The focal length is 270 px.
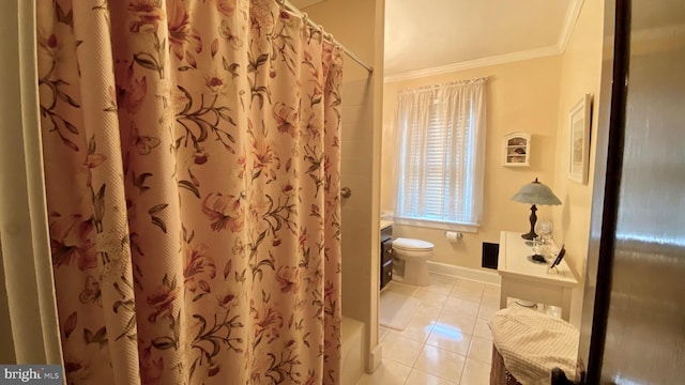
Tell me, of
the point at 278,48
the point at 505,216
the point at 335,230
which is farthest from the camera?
the point at 505,216

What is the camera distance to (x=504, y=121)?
2.89 meters

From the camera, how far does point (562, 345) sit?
3.87ft

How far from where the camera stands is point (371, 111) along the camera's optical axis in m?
1.60

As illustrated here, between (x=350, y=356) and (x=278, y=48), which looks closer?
(x=278, y=48)

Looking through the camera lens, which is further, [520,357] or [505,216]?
[505,216]

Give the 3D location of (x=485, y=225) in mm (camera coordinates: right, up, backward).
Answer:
(1614, -369, -3062)

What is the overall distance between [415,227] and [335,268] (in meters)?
2.37

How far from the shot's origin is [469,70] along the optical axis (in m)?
3.02

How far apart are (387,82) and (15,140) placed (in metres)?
3.56

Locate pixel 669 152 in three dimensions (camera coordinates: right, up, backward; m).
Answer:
(0.39, 0.05, -0.33)

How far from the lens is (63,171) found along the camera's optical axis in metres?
0.52

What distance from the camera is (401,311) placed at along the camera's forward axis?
2496 millimetres

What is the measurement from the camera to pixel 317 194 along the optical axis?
1.09 meters

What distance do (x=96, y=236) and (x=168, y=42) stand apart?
454mm

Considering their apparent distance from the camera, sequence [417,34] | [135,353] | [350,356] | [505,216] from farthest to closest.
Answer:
[505,216] > [417,34] > [350,356] > [135,353]

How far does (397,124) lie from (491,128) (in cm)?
106

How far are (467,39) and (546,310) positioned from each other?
2.58 meters

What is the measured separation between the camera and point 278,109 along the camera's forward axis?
0.97 metres

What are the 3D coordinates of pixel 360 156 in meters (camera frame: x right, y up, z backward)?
(0.11, 0.22, -1.65)

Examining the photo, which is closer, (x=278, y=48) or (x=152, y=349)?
(x=152, y=349)

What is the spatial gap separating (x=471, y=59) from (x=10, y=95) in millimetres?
3417

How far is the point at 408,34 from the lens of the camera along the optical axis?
7.99 ft
